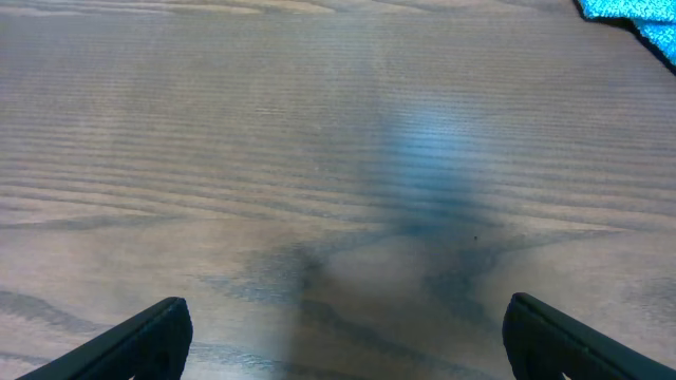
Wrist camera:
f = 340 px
- the cloth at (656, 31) lateral offset from jaws: 22.2 centimetres right
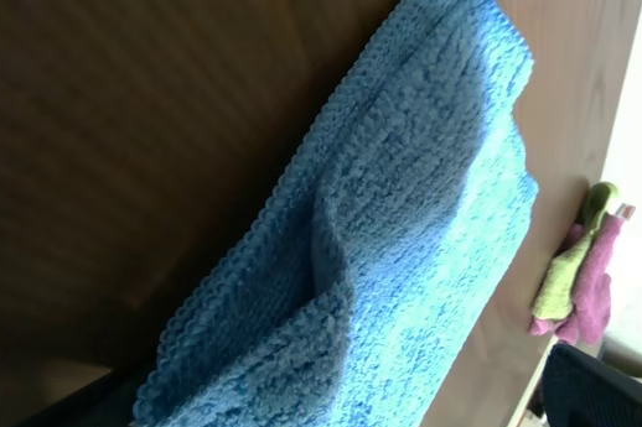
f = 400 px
- the cloth at (314, 338) lateral offset from jaws: 0.7 centimetres left
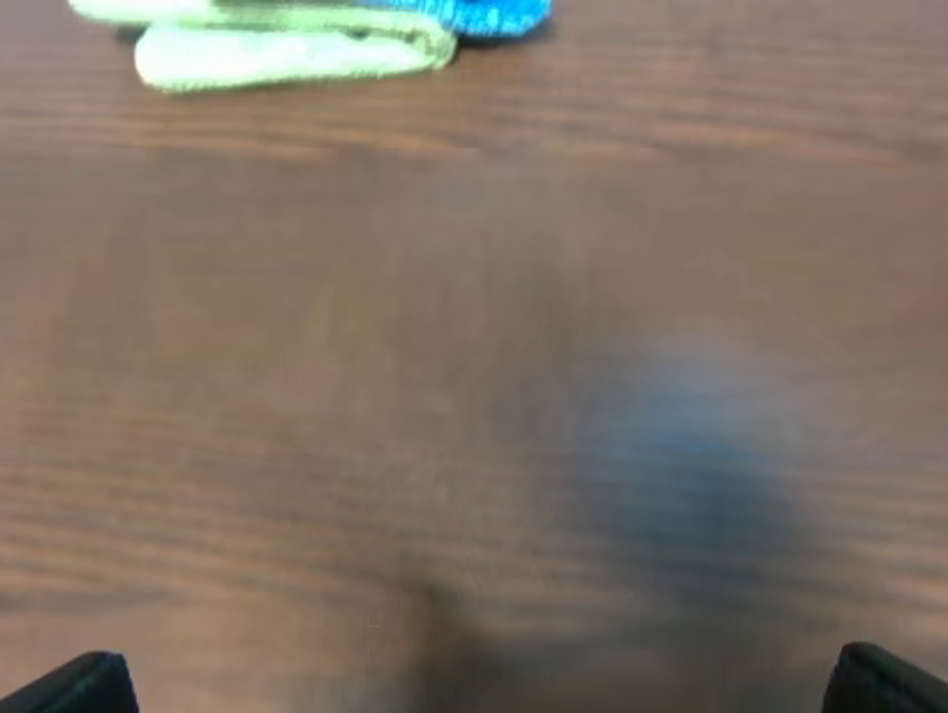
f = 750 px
- the green cloth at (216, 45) lateral offset from jaws: 10.4 centimetres left
